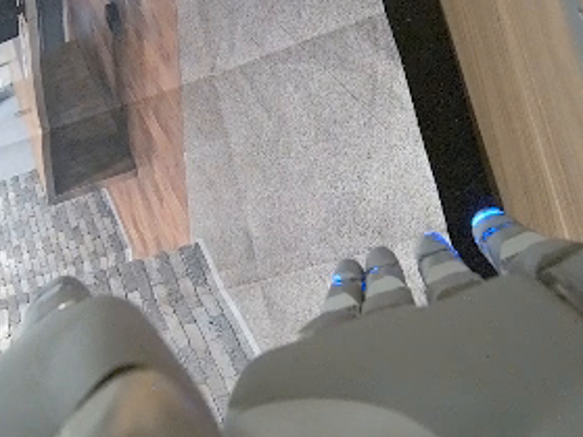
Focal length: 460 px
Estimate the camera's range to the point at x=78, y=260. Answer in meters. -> Approx. 0.526 m
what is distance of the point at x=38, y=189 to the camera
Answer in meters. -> Approx. 0.539 m
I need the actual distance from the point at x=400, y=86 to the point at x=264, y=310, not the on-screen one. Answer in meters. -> Approx. 0.251 m
